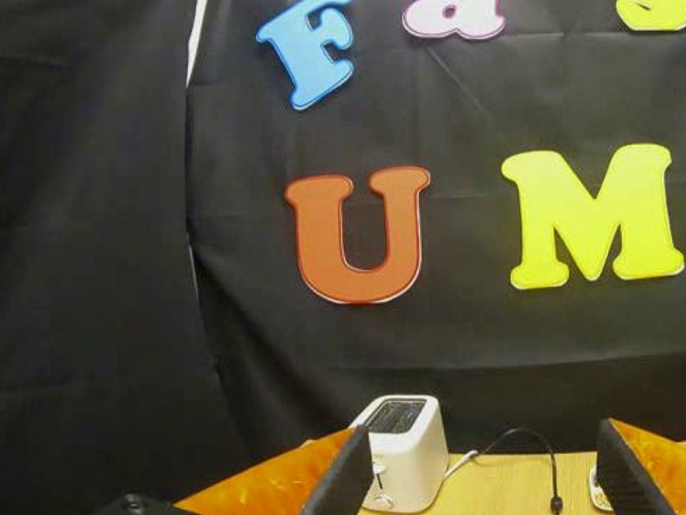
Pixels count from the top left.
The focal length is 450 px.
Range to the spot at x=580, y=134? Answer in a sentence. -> It's roughly 687mm from the lens.
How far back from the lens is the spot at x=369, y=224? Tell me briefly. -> 867mm or so.
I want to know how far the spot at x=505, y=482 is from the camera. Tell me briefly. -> Somewhere near 614mm.
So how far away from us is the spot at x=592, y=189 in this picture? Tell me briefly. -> 688mm or so.
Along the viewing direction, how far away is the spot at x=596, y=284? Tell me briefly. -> Depth: 691mm.
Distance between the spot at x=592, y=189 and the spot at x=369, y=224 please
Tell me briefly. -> Close to 429mm.
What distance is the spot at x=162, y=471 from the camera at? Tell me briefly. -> 810mm or so.
